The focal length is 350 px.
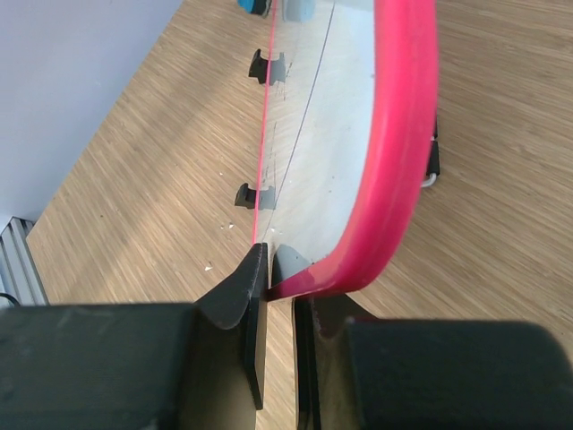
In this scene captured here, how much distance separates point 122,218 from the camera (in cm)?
45.0

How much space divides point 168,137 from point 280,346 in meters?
0.30

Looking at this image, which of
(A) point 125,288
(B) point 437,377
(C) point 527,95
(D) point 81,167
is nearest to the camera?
(B) point 437,377

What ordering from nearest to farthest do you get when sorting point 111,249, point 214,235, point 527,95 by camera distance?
point 527,95
point 214,235
point 111,249

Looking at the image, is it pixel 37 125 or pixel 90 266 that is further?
pixel 37 125

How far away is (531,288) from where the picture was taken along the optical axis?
0.22m

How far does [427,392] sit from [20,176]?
71.6cm

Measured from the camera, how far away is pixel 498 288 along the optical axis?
0.23 metres

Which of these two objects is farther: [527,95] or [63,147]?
[63,147]

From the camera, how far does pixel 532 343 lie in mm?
34

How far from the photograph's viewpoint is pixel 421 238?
26.1 centimetres

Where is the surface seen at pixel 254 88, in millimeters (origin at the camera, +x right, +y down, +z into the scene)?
(-37, -141, 392)

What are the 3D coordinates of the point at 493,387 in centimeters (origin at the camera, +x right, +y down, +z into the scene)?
(1.9, 1.6, 3.2)

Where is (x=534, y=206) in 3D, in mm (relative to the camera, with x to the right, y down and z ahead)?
(163, -5, 230)

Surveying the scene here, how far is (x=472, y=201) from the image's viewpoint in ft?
0.82

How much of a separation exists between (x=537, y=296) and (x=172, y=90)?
0.46 m

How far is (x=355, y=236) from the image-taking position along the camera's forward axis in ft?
0.21

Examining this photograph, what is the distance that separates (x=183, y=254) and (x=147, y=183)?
0.12 m

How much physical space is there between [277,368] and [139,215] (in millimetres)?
260

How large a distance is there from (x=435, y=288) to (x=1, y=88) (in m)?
0.62

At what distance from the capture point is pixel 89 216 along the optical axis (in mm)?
489

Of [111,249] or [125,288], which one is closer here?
[125,288]

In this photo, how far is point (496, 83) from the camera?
0.861ft
